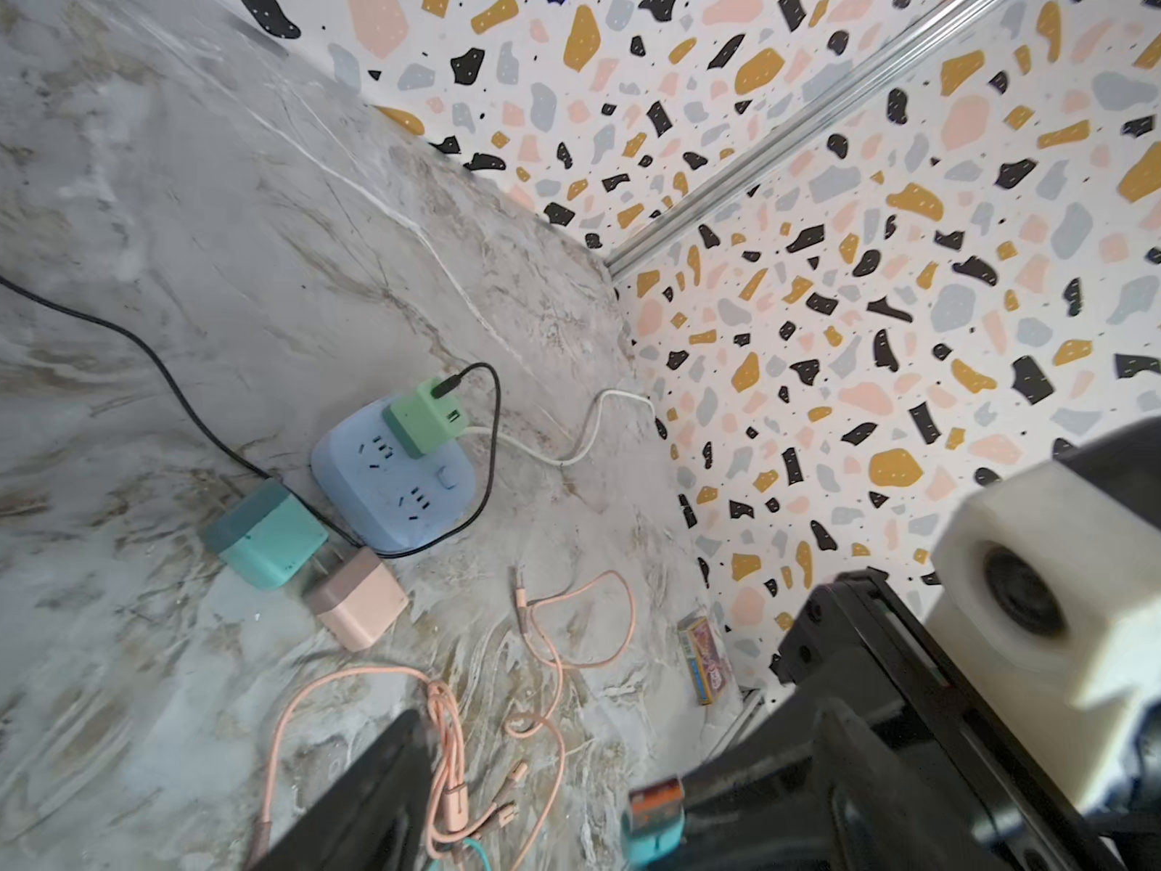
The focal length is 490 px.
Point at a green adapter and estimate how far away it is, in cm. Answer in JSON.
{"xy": [426, 422], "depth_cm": 33.1}
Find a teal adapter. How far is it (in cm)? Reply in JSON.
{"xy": [266, 536], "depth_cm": 26.5}
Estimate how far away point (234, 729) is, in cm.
24.7
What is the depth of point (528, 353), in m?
0.570
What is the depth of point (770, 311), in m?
0.783
